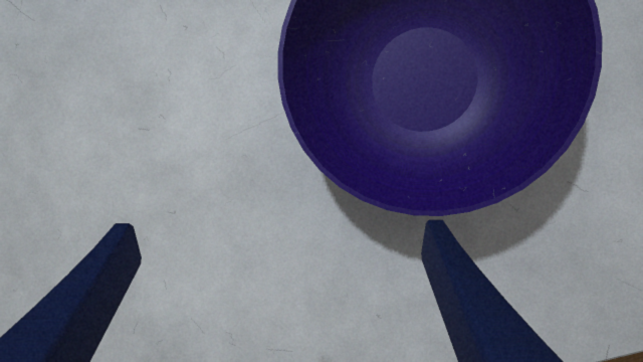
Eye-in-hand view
<question>Estimate how far from the lens the bowl at column 437, row 95 is.</question>
<answer>roughly 29.3 cm</answer>
<question>How far is the surface at column 35, row 186 from me, looking through this camera?</question>
<answer>roughly 35.6 cm</answer>
<question>Compare the surface at column 514, row 189 with the surface at column 552, row 270: which one is closer to the camera?</question>
<answer>the surface at column 514, row 189</answer>
<question>Between the bowl at column 437, row 95 and the surface at column 552, row 270, how far is it?</question>
<answer>roughly 14.0 cm</answer>
<question>Quick one: depth of the surface at column 631, row 254?</question>
<answer>roughly 27.8 cm</answer>
